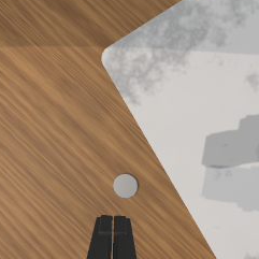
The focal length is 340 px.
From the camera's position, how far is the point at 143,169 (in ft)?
0.846

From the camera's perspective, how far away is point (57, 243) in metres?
0.270

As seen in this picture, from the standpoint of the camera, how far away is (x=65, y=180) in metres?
0.265

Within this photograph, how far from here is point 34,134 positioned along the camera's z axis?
10.38 inches

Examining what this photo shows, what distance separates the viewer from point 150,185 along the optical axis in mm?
258

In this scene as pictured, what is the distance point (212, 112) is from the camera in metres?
0.247

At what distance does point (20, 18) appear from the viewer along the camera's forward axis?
256 mm

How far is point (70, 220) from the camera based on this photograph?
267mm
